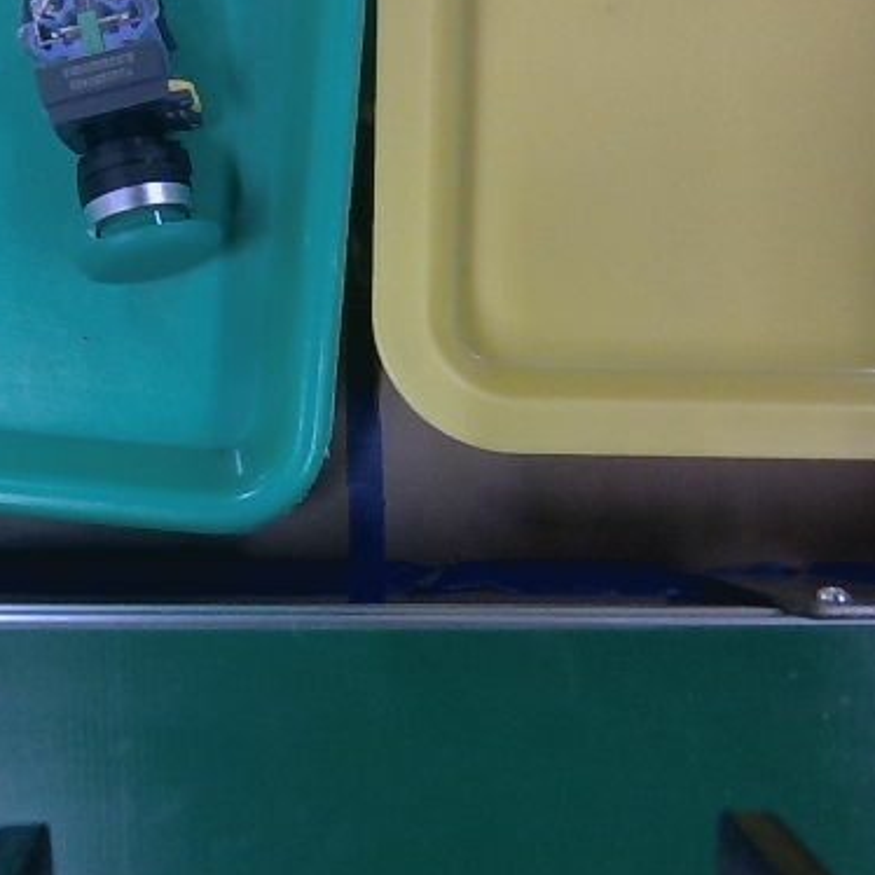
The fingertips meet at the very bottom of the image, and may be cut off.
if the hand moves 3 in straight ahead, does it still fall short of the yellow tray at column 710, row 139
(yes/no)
yes
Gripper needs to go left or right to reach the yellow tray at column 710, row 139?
The answer is right.
